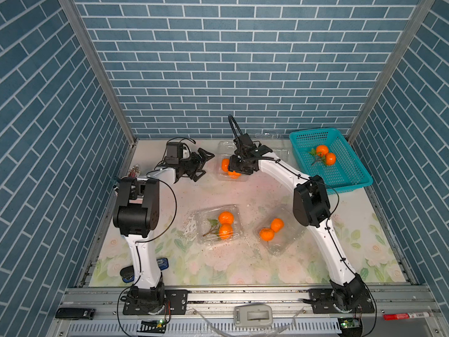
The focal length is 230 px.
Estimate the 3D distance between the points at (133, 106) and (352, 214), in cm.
111.6
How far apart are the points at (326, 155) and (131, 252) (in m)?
0.918
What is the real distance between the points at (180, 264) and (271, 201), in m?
0.447
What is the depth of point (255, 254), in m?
0.855
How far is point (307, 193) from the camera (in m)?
0.626
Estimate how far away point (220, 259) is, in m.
0.845
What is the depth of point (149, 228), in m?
0.551
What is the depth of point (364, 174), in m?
0.984
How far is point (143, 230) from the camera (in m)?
0.551
